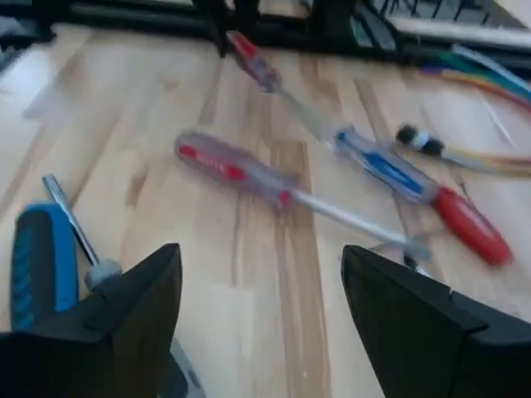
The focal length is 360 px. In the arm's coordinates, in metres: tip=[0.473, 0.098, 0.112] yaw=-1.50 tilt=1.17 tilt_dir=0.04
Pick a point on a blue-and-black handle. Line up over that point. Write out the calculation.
Blue-and-black handle: pixel (39, 265)
Spot straight below the gripper: (234, 390)
Offset right in the image ≈ -0.107 m
Offset up in the image ≈ 0.046 m
Image right, in the arm's axes = (cos(yaw), sin(yaw)) = (cos(-1.50), sin(-1.50)) = (0.071, -0.997)
Image up, in the arm's axes = (-sin(yaw), cos(yaw)) = (0.997, 0.071)
Move = offset right × image right + offset up × image up = -0.107 × (0.071, -0.997) + 0.046 × (0.997, 0.071) = (0.038, 0.110) m
New position = tip + move = (0.473, 0.098) + (0.038, 0.110) = (0.511, 0.208) m
Distance to move = √(0.038² + 0.110²) = 0.116 m
Lined up before the move (within 0.02 m)? 0.116 ≥ 0.02, so no
